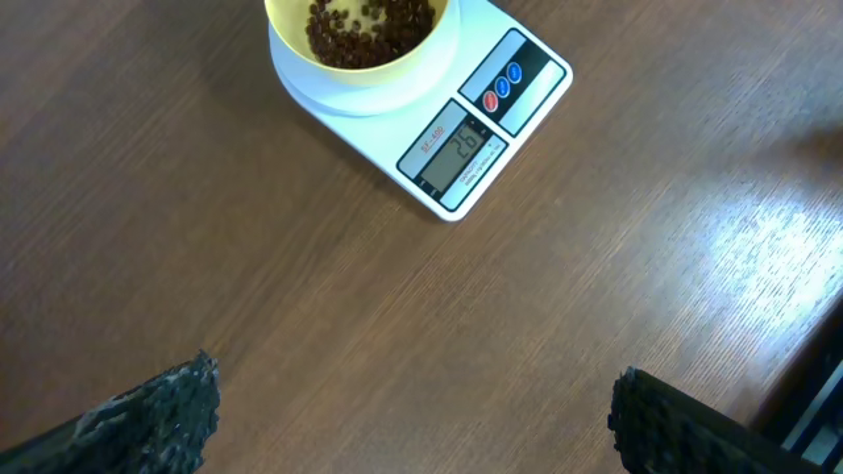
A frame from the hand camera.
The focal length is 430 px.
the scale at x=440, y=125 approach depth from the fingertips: 0.251 m
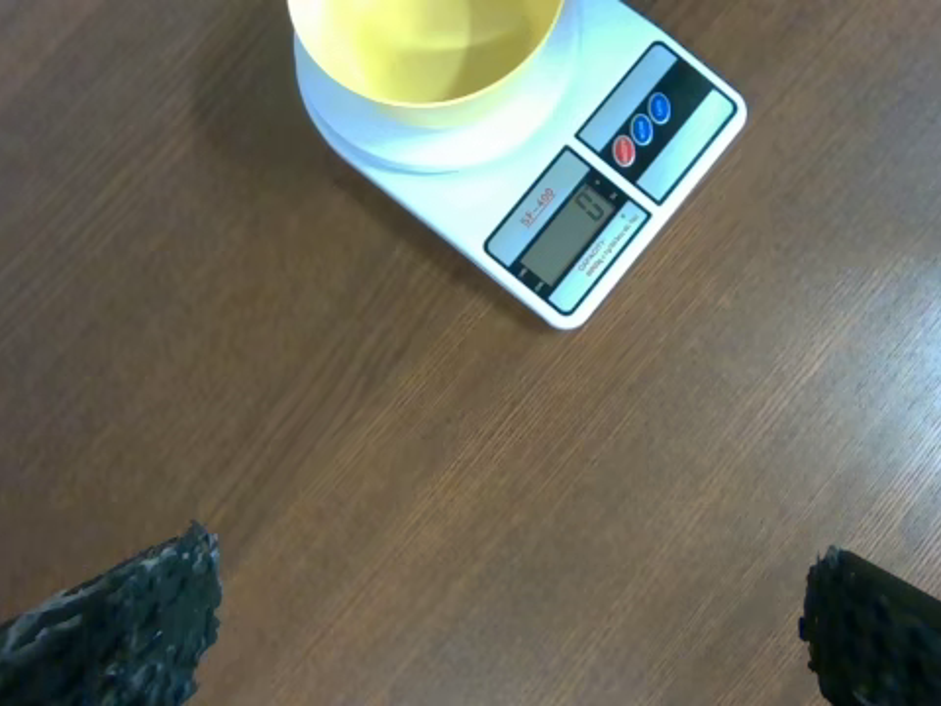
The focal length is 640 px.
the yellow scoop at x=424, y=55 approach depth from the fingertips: 0.269 m
